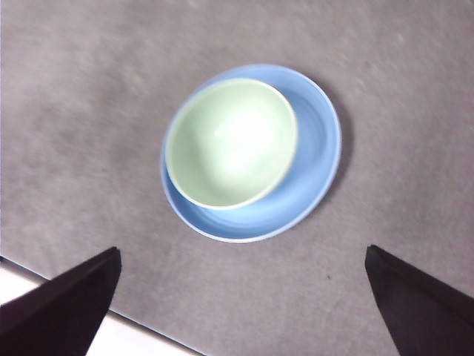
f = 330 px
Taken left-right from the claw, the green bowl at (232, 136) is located 12 millimeters to the left.
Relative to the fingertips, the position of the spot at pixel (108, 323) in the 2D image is lower.
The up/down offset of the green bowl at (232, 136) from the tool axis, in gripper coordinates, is 24 millimeters down.
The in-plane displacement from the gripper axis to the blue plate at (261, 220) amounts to 18 millimeters to the right and 97 millimeters down.
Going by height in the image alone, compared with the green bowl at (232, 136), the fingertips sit lower.
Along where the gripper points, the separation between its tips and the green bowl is 271 millimeters.
